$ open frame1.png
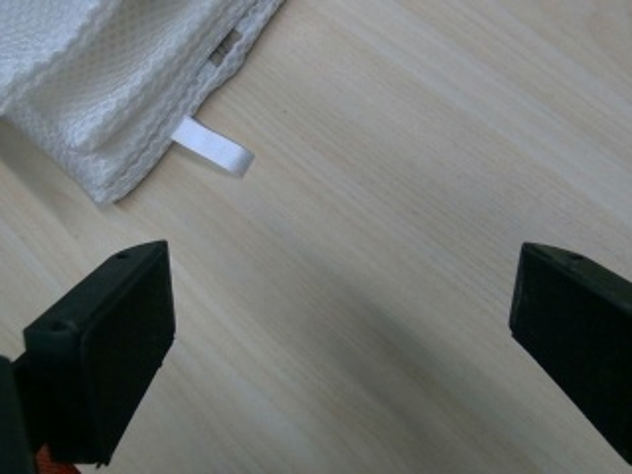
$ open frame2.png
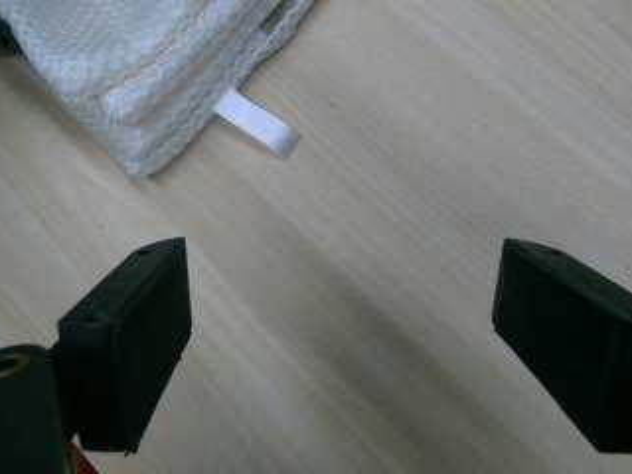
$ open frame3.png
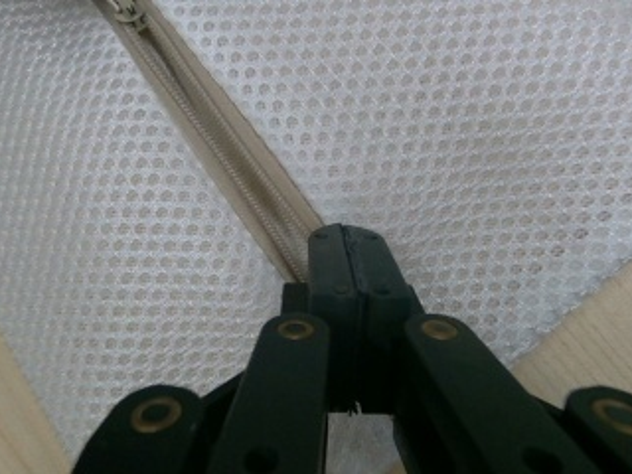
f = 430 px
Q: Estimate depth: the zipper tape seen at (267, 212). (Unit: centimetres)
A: 11.7 cm
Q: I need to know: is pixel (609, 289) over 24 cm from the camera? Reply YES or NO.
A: NO
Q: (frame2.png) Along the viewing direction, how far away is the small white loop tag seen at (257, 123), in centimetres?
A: 15.5 cm
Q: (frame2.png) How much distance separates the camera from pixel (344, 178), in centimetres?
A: 15.0 cm
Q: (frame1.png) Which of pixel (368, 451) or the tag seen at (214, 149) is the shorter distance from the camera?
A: Pixel (368, 451)
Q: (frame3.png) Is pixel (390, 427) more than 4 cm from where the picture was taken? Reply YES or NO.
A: YES
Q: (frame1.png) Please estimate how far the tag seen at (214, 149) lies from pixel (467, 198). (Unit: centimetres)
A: 9.8 cm
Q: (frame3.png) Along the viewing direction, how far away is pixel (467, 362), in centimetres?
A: 6.3 cm
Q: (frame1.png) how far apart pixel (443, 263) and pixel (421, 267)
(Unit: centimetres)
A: 0.8 cm
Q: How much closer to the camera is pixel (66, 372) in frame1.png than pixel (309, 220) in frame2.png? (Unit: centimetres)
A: 8.8 cm
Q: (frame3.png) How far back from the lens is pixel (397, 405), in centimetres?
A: 7.5 cm
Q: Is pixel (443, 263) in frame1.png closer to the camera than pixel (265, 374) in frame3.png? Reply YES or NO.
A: NO
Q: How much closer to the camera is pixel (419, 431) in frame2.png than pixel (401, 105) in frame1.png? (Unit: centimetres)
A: 2.7 cm
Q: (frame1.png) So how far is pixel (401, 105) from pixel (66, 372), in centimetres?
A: 14.3 cm
